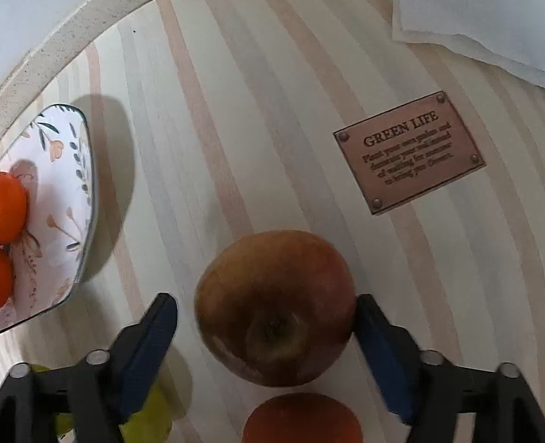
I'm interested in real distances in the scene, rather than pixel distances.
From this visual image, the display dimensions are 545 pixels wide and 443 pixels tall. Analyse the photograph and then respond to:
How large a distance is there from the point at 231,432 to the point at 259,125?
0.18 metres

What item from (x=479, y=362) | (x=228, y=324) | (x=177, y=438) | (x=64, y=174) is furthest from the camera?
(x=64, y=174)

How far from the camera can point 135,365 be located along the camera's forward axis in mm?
70

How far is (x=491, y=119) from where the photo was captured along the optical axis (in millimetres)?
128

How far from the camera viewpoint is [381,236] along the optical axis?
137 mm

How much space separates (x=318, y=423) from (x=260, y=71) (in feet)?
0.61

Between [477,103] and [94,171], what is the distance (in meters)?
0.23

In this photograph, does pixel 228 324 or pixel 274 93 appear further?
pixel 274 93

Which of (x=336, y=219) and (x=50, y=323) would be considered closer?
(x=336, y=219)

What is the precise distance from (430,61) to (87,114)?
252 millimetres

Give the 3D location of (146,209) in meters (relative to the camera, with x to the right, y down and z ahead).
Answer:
(-0.077, -0.007, 0.168)

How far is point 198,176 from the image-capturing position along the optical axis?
0.16m

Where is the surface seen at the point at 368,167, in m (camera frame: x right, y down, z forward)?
(0.049, -0.027, 0.142)

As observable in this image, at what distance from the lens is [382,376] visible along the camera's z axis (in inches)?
3.10

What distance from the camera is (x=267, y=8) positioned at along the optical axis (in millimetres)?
167

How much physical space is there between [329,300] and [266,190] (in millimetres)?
74

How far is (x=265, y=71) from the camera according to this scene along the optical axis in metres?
0.16

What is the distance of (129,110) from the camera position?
18.2 centimetres

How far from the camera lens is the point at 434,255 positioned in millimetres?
130

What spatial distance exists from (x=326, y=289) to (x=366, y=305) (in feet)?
0.07

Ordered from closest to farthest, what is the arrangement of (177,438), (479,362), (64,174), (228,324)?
(228,324) < (479,362) < (177,438) < (64,174)

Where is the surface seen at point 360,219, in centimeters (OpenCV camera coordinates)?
(4.3, -0.1, 14.1)

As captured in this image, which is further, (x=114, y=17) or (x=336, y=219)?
(x=114, y=17)
